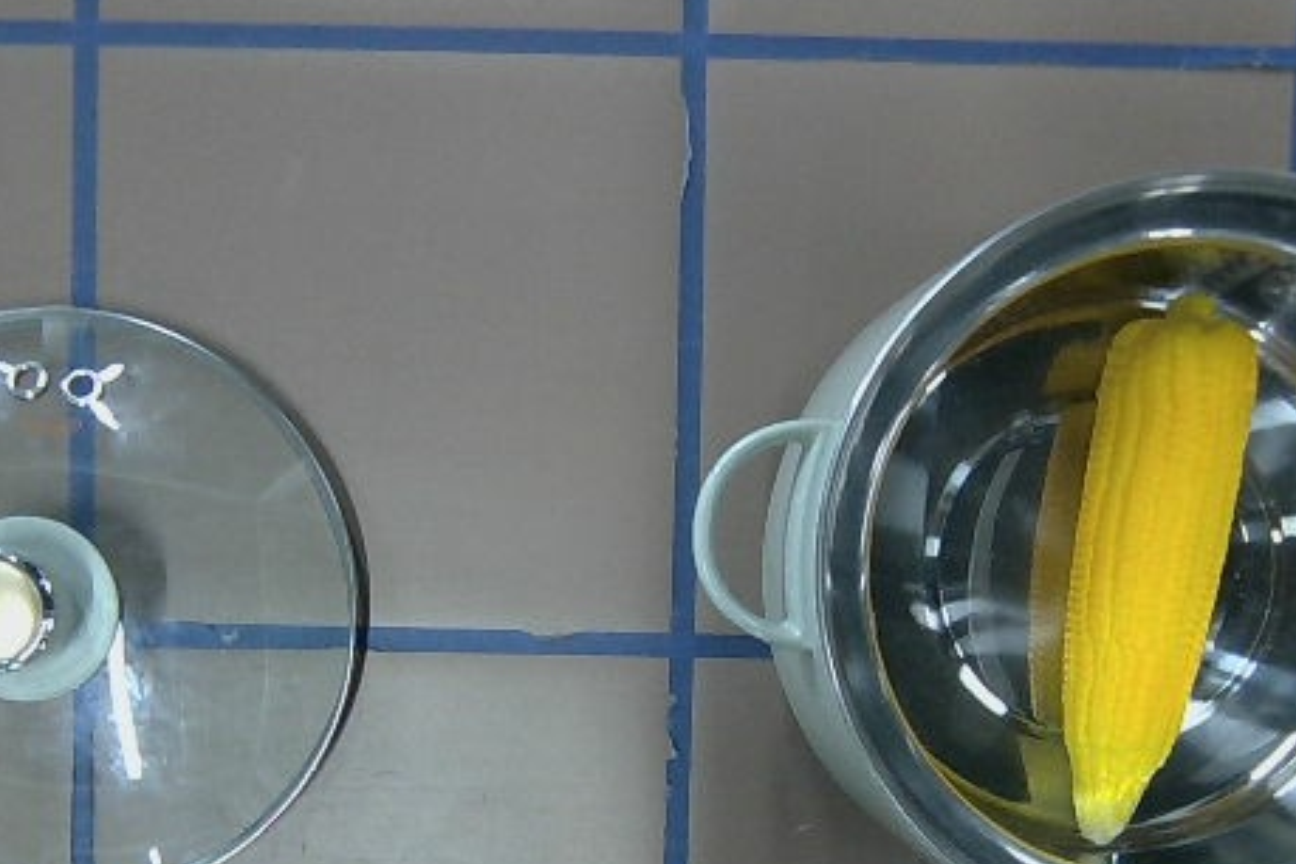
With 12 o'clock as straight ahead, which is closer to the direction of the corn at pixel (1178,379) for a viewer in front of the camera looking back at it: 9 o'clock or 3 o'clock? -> 9 o'clock
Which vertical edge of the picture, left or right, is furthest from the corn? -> left
